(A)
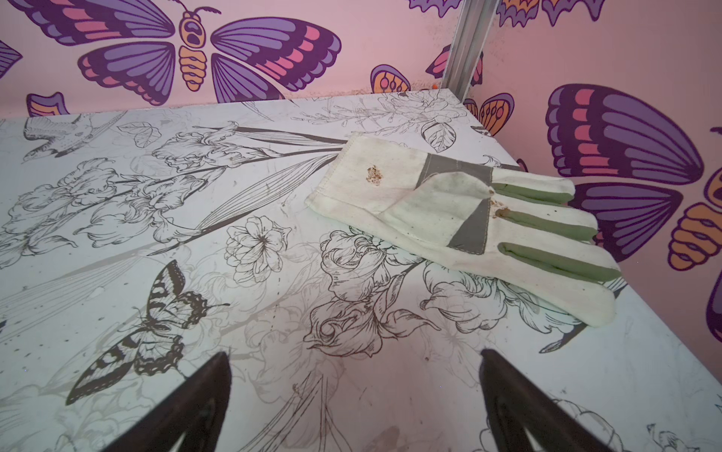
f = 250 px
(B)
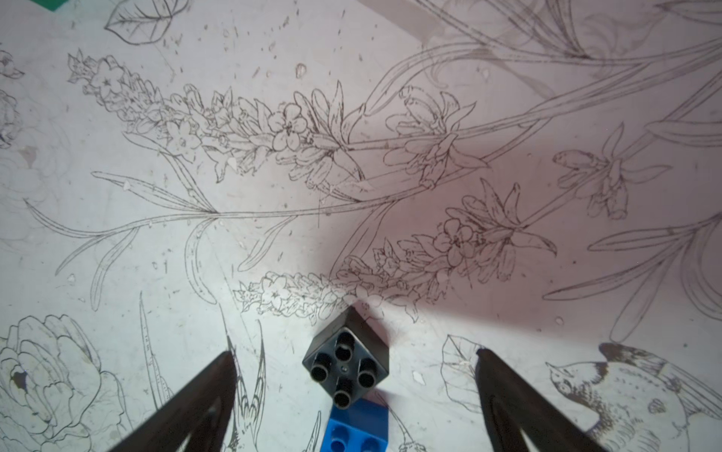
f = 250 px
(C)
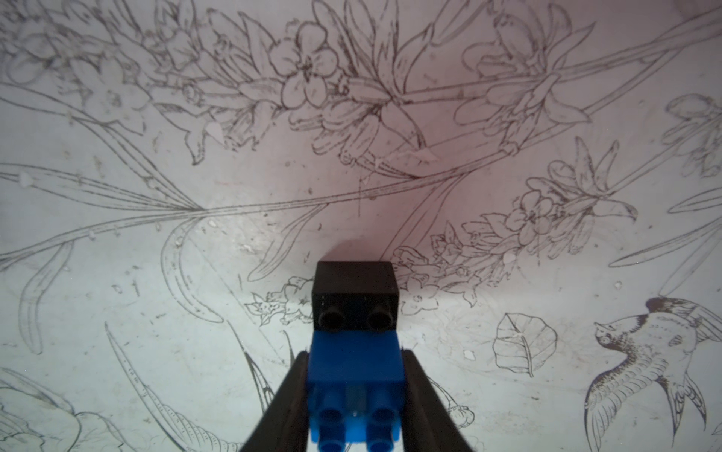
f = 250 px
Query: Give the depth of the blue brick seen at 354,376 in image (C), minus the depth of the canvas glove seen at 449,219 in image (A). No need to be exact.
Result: -0.12 m.
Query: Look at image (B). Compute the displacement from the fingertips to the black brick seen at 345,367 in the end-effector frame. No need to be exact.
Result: 0.01 m left, 0.03 m down, 0.02 m forward.
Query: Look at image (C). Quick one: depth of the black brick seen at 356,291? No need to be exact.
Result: ~0.09 m.
